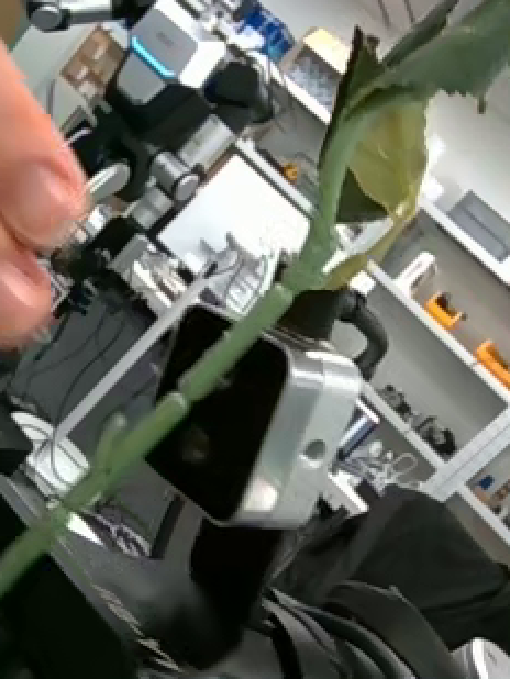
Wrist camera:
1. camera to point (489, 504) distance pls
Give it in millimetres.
It's about 5324 millimetres away.
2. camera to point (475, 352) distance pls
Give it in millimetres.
It's about 5587 millimetres away.
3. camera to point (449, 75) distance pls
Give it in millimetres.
It's about 171 millimetres away.
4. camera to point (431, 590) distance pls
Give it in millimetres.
It's about 2063 millimetres away.
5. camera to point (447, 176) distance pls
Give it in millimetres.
It's about 6030 millimetres away.
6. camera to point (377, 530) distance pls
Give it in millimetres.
It's about 2096 millimetres away.
